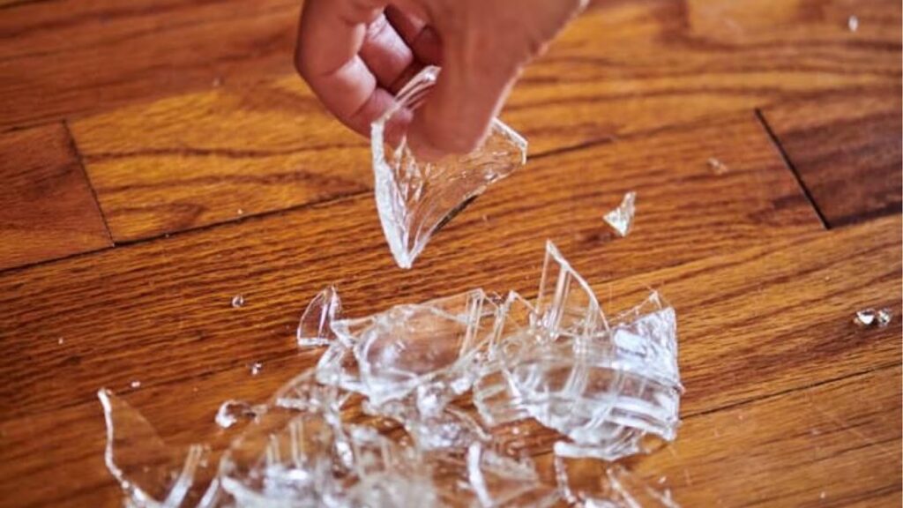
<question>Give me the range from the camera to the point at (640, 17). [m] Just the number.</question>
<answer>0.96</answer>
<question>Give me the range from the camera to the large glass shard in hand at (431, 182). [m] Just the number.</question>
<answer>0.84</answer>
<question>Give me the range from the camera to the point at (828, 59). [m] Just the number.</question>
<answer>0.96</answer>
